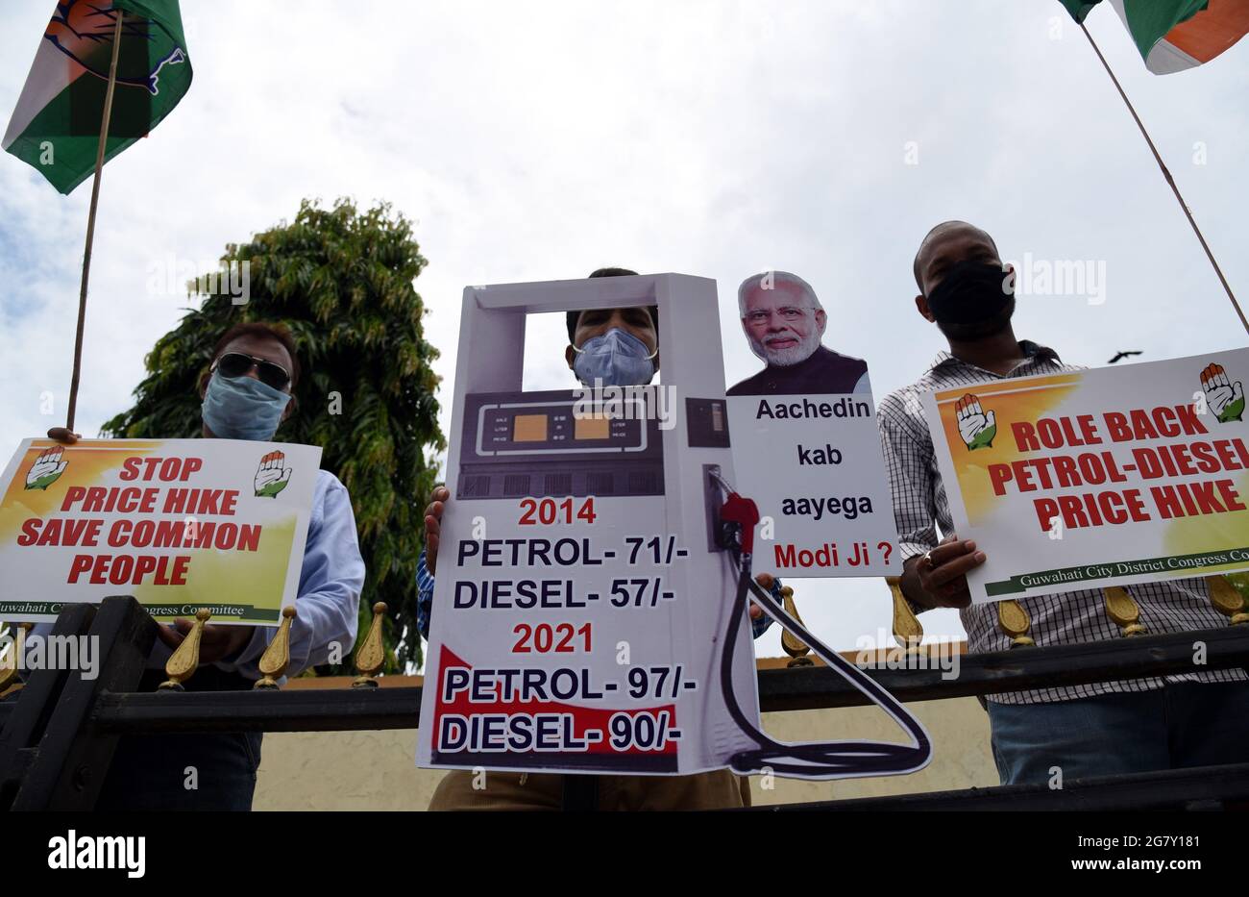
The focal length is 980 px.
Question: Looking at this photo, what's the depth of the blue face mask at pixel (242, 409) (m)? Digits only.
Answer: 1.95

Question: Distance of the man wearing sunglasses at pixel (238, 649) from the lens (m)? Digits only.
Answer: 1.55

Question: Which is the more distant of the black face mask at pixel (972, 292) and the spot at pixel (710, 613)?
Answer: black face mask at pixel (972, 292)

